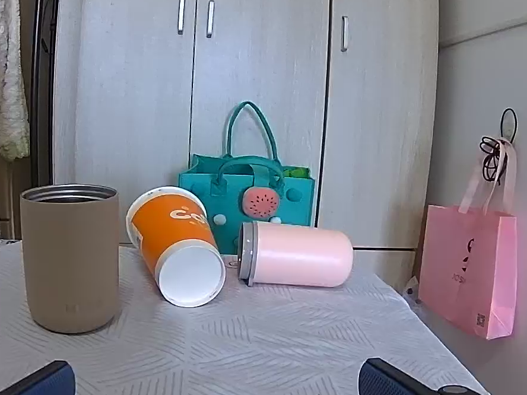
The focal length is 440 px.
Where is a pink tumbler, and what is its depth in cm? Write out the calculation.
Position in the image: (294, 254)
Endpoints: (239, 253), (353, 257)
Apparent size = √((353 - 239)² + (257 - 253)²) = 114 px
Real size ≈ 11.6 cm
Depth = focal length × real size / apparent size = 440 × 11.6 / 114 = 44.8 cm
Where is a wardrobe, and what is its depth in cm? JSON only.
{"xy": [210, 28], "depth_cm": 100.1}
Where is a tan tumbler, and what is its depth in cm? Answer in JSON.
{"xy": [71, 256], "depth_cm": 29.9}
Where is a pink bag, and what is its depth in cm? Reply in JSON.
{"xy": [469, 265], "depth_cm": 88.8}
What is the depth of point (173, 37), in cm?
100.1
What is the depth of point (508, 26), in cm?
76.8
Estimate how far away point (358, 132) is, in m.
1.13
